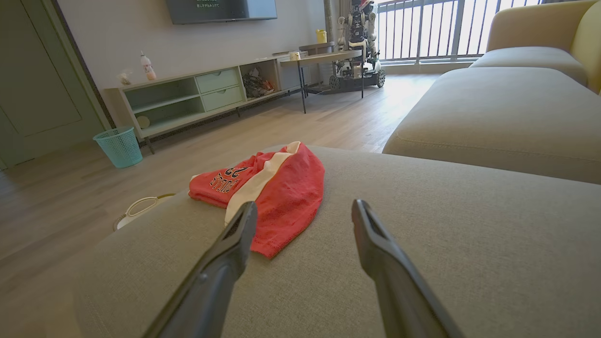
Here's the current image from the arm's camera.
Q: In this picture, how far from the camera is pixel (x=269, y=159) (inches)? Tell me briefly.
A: The distance from the camera to pixel (x=269, y=159) is 14.2 inches.
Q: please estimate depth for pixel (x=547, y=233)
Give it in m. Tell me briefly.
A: Pixel (x=547, y=233) lies at roughly 0.219 meters from the camera.
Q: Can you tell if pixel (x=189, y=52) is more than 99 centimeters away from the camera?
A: Yes.
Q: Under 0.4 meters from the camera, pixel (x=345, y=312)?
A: Yes.
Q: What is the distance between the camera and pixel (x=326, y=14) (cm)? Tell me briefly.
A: In this image, the depth of pixel (x=326, y=14) is roughly 332.7 centimeters.
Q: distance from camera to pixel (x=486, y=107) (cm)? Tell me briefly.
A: Pixel (x=486, y=107) has a depth from the camera of 66.4 centimeters.
